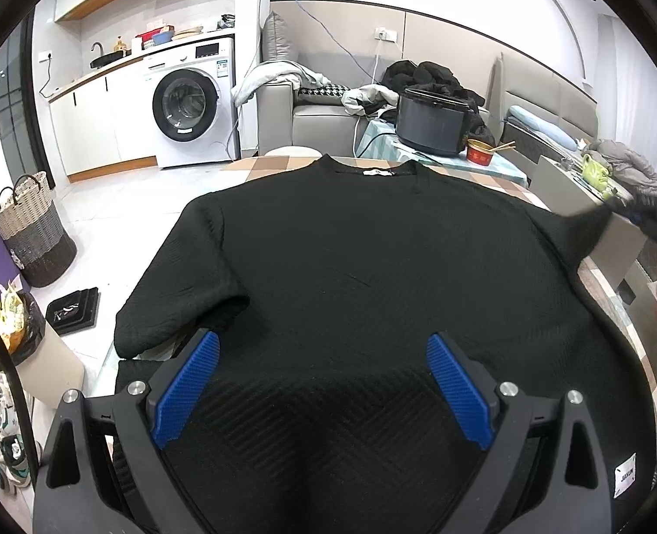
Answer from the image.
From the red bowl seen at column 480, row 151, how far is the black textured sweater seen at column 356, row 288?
1040 millimeters.
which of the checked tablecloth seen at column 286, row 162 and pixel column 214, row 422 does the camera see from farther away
The checked tablecloth seen at column 286, row 162.
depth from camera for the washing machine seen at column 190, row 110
1441 millimeters.
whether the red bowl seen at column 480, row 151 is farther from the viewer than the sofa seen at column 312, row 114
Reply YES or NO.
NO.
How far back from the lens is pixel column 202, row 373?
96 millimeters.
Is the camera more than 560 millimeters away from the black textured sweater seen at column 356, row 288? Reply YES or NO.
NO.
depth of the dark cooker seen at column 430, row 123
863 millimeters.
